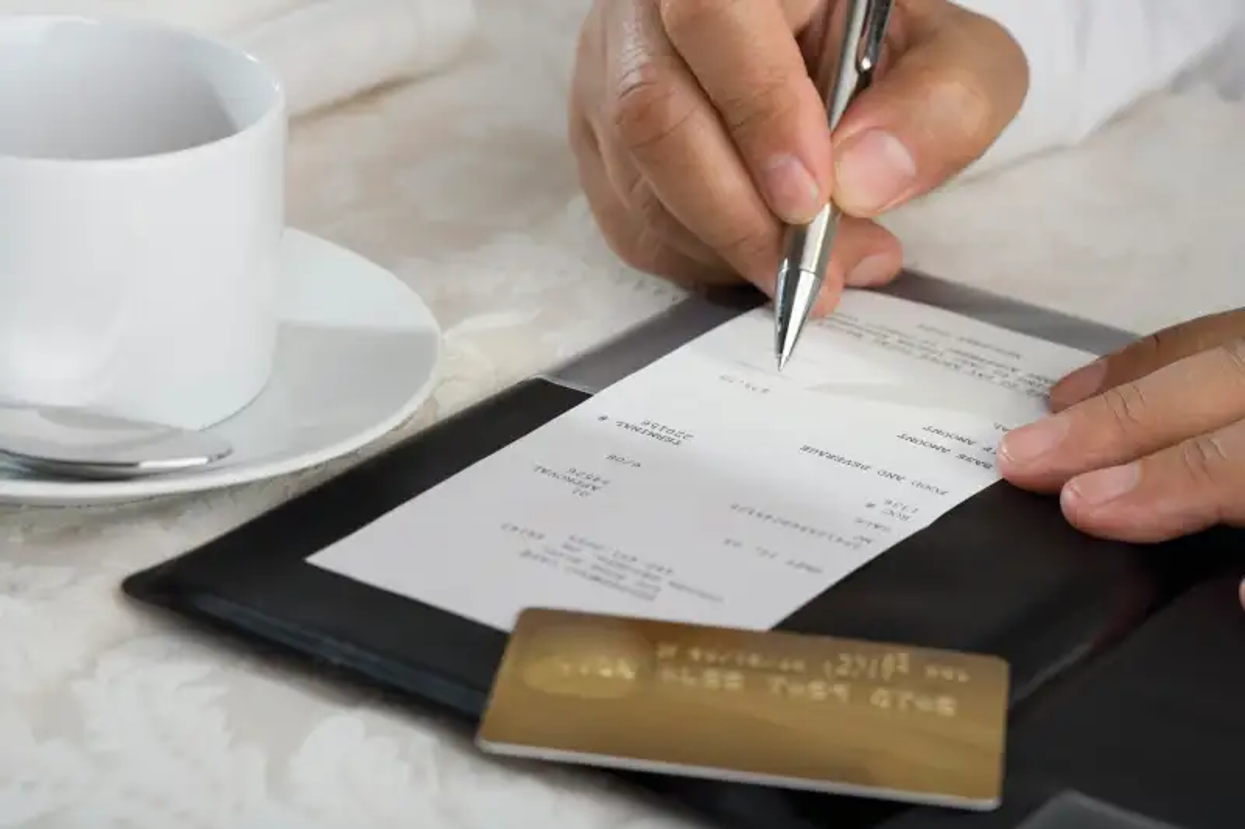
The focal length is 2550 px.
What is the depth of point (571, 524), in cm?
46.9
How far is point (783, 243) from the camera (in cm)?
56.2
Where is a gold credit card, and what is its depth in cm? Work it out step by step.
Location: (752, 708)
Edges: (495, 680), (1004, 731)
Size in the image = sqrt((1004 - 495)^2 + (731 - 680)^2) = 512 px
True size: about 8.4 cm
Distance = focal length * true size / size in the image = 2550 * 8.4 / 512 = 41.8 cm
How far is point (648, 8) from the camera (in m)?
0.572
